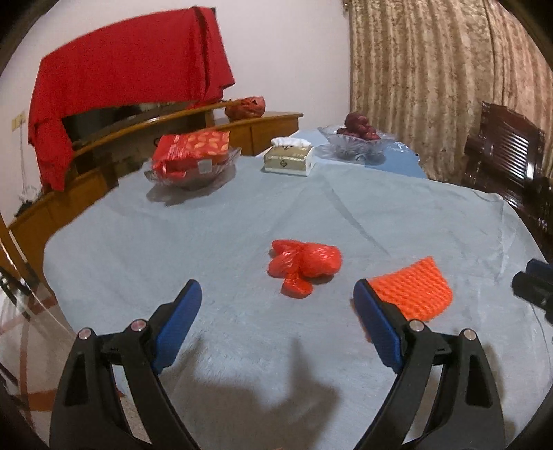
[request] Calculate the distance from the spot at (222, 274) to the red plastic bag seen at (304, 265). [centimetres] Number only.
[reply] 11.0
[request] How far from the spot at (353, 370) is the spot at (219, 288)? [centimetres] Number only.
[reply] 18.1
[request] Relative to the spot at (353, 370), how far back does the spot at (169, 210) sit? [centimetres] Number only.
[reply] 27.3
[request] Next, the distance between the spot at (169, 210) and the spot at (203, 391). [centimetres] Number only.
[reply] 38.2
[request] Quick one: depth of the spot at (222, 274)? [centimetres] Number only.
[reply] 26.9
[request] Range to the red plastic bag seen at (304, 265)? [centimetres] Number only.
[reply] 24.3
